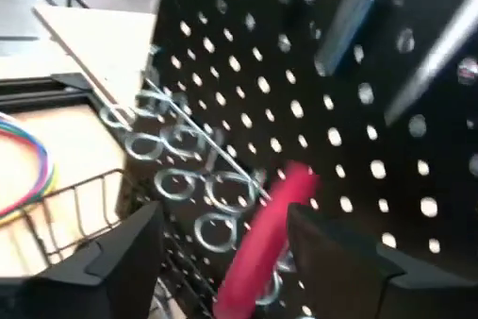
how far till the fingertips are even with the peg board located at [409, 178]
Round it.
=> 3 centimeters
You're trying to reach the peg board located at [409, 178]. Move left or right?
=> Right
